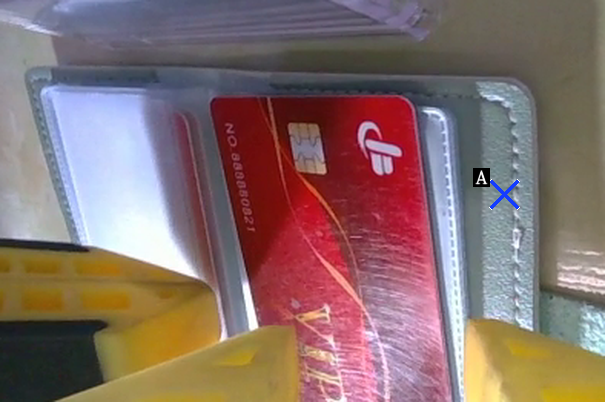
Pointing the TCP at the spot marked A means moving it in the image up.
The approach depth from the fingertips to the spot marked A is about 21 mm.
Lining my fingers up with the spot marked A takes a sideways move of 22 mm right.
